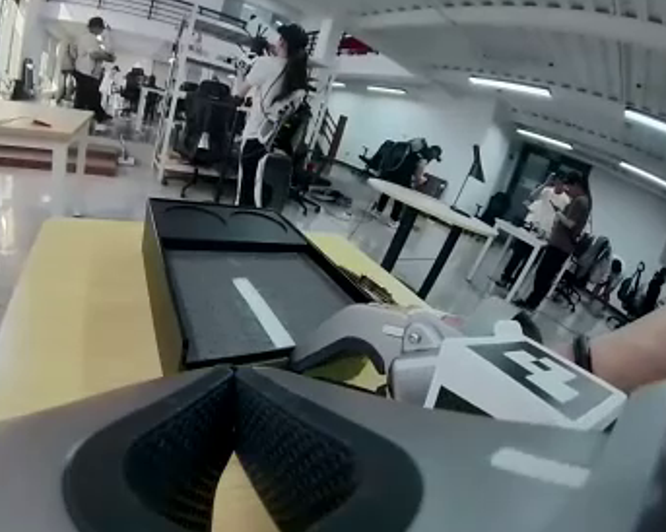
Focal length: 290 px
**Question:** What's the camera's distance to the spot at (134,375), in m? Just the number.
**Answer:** 0.916

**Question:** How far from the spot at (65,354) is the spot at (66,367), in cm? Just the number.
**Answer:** 6.6

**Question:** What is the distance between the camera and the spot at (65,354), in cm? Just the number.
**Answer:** 79.6

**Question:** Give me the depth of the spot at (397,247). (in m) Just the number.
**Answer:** 8.501

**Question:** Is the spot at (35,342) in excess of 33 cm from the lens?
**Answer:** Yes.

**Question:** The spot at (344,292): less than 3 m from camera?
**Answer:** Yes.

